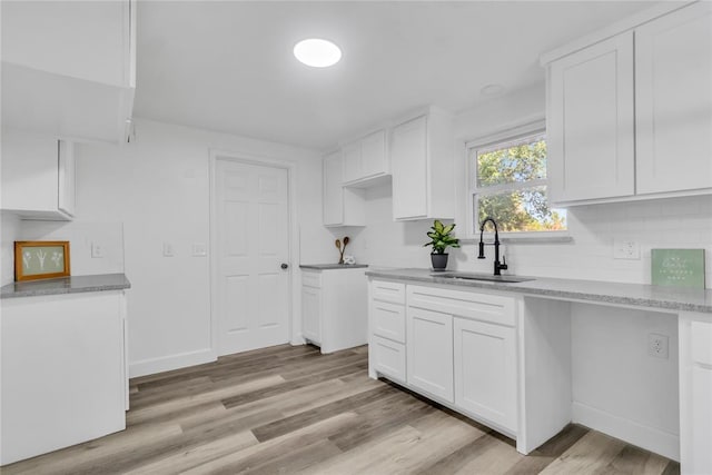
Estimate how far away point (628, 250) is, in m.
2.053
